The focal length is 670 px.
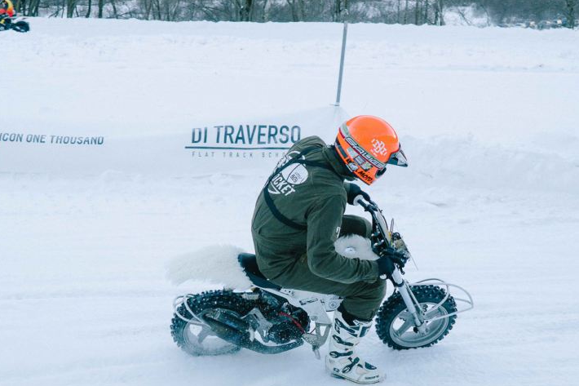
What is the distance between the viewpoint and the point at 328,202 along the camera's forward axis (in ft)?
12.6

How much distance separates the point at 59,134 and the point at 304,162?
16.4ft

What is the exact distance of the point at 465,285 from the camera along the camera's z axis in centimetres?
581

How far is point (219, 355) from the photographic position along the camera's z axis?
4652 millimetres

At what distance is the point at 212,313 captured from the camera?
4384 millimetres

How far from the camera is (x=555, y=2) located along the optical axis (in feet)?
116

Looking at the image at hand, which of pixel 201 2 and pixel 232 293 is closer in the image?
pixel 232 293

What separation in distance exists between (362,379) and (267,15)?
3038 cm

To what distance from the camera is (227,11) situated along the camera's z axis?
3409 cm

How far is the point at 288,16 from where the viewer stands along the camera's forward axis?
33939mm

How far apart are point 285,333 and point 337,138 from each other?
1.37 m

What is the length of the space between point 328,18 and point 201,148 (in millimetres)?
25797

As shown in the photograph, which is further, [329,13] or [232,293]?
[329,13]

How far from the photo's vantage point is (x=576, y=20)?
33308mm

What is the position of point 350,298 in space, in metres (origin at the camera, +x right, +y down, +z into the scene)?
(0.38, 0.67, 4.28)

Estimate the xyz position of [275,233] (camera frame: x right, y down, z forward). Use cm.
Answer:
(-9, 25, 404)

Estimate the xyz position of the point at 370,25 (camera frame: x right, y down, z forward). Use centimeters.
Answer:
(249, -514, 2074)

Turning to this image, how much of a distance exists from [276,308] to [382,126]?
1.37 meters

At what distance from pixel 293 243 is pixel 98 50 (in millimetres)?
13834

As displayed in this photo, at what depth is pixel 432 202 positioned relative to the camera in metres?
7.80
